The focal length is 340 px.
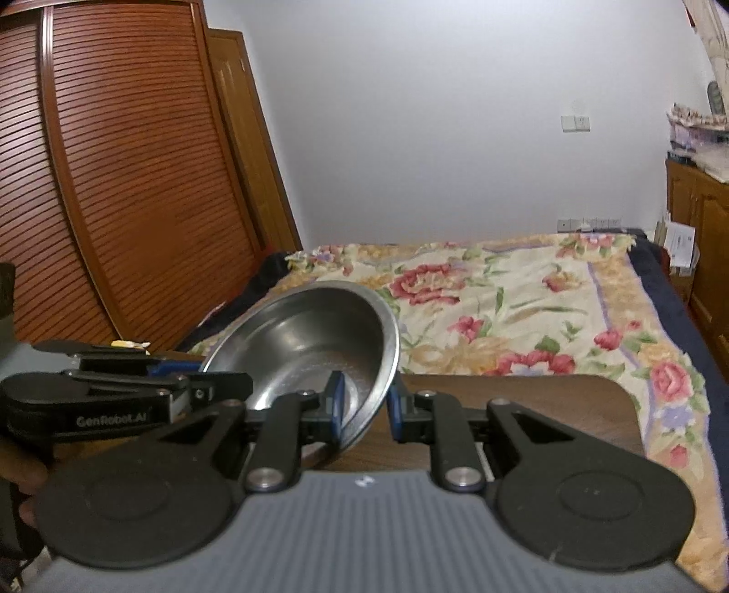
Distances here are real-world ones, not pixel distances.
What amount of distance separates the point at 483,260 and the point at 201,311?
3.289 ft

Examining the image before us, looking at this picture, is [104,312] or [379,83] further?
[379,83]

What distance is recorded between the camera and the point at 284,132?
2027 mm

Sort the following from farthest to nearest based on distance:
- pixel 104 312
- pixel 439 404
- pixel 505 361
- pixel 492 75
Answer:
pixel 492 75 → pixel 104 312 → pixel 505 361 → pixel 439 404

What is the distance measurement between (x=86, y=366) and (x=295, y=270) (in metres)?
1.181

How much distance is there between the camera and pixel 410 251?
131.4cm

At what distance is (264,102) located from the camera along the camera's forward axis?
195.8 cm

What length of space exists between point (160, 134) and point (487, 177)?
1.611 metres

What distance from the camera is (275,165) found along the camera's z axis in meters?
2.118

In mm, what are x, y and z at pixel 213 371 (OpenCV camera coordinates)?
(-81, 38, 160)

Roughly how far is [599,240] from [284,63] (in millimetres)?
2068

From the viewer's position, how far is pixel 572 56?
1167mm

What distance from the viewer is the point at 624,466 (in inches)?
1.81

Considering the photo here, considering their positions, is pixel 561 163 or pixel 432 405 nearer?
pixel 432 405

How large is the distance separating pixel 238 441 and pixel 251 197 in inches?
53.19

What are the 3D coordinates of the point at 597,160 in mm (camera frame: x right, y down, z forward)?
(1243, -753, 1404)

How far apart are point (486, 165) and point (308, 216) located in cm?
124.7

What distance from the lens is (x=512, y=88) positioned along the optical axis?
141.0 centimetres

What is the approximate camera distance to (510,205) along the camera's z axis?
1.743m

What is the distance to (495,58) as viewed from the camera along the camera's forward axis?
4.430ft

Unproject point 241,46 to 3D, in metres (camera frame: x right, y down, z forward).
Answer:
(-0.870, -1.739, 1.706)

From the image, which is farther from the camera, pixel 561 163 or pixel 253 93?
pixel 253 93

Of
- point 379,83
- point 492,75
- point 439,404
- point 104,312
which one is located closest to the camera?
point 439,404
